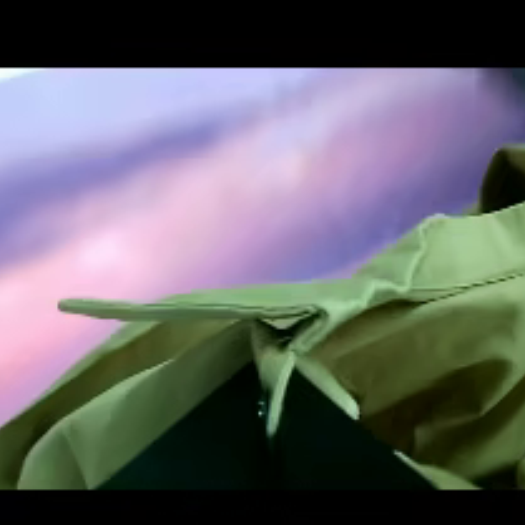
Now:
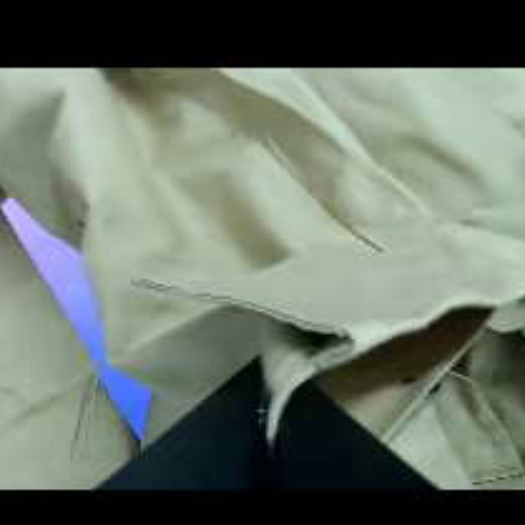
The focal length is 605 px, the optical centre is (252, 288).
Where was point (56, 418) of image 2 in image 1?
out of view
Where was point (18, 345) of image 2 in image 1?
out of view
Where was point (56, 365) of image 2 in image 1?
out of view
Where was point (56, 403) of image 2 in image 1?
out of view
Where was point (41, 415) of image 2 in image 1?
out of view
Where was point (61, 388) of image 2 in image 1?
out of view
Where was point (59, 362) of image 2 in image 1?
out of view
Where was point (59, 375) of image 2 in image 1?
out of view
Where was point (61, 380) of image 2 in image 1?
out of view
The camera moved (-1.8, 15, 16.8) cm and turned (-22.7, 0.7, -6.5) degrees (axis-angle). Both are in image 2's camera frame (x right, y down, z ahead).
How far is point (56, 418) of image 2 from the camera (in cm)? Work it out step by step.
Same point in image 1: out of view, so can't triangulate
Depth by eye ≈ 34.8 cm
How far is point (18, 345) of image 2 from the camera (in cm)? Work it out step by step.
Same point in image 1: out of view, so can't triangulate
Depth by eye ≈ 35.0 cm
